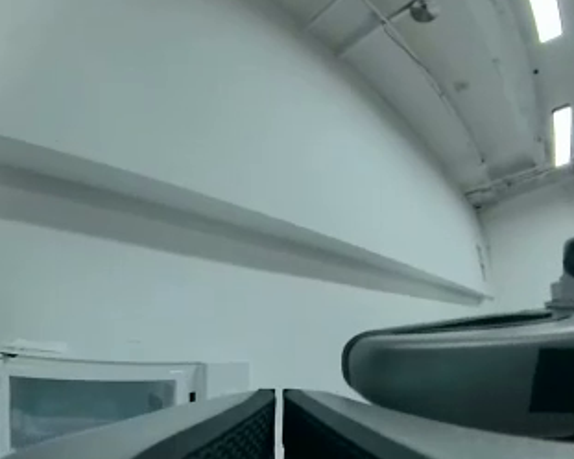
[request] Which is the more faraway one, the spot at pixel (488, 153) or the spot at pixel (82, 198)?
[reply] spot at pixel (488, 153)
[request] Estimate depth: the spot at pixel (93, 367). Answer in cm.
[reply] 36
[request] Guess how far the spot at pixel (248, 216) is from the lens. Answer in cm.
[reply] 99
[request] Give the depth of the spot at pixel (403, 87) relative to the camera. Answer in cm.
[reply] 233
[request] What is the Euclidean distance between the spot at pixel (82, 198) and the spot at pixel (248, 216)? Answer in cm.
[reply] 54
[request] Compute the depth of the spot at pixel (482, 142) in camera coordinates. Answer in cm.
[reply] 314
